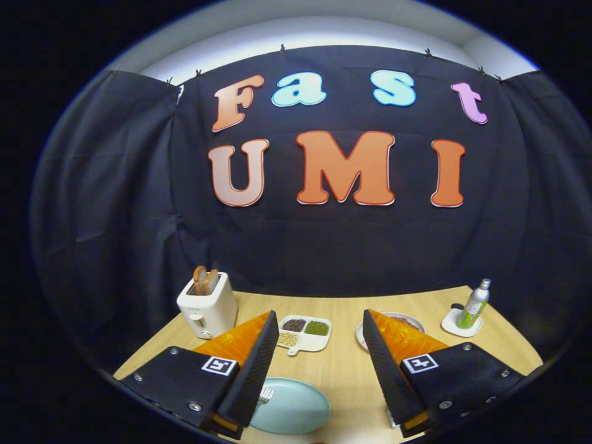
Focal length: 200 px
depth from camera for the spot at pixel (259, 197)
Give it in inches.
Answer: 31.1 inches
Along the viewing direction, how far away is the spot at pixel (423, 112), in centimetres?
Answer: 56.4 centimetres
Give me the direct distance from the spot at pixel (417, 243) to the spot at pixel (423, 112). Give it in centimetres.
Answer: 61.2 centimetres
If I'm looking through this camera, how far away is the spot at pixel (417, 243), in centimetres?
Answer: 67.7 centimetres
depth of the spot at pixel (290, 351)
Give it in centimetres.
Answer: 41.7 centimetres
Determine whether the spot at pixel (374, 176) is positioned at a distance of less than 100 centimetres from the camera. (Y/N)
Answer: Y
